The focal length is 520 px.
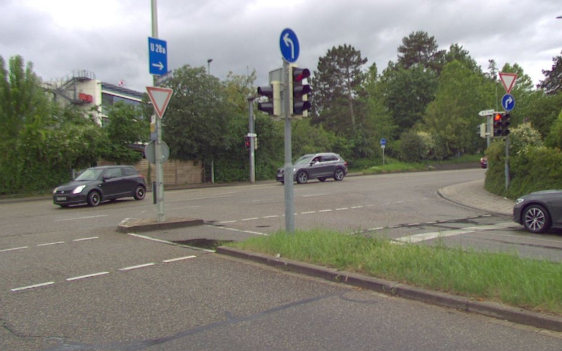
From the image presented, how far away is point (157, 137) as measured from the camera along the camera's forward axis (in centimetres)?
3669

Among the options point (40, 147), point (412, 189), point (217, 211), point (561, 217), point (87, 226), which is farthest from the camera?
point (40, 147)

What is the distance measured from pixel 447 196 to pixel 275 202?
677 cm

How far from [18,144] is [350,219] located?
23.6 m

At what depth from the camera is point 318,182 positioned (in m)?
29.8

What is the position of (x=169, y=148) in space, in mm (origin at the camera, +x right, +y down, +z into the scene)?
(-7860, -1933, 38700)

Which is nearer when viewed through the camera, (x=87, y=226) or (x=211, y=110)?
(x=87, y=226)

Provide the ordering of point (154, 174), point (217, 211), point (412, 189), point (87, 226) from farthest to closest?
point (154, 174), point (412, 189), point (217, 211), point (87, 226)

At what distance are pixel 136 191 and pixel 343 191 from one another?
31.1 feet

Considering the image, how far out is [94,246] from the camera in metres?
11.4

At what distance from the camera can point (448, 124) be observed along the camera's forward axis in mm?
52052

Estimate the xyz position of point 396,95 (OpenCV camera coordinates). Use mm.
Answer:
(17121, -11498, 75427)

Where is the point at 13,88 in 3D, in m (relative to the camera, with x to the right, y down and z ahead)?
(-14.99, -4.83, 31.50)

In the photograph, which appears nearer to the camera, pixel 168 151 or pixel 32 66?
pixel 32 66

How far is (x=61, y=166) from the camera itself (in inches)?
1287

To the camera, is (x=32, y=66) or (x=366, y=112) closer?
(x=32, y=66)

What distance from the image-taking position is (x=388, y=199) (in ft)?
67.5

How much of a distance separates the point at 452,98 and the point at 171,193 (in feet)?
117

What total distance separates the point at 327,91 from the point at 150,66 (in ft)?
163

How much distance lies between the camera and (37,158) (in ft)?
108

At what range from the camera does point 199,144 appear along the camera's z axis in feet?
124

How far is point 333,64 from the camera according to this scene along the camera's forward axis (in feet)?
195

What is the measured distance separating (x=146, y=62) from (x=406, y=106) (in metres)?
66.6
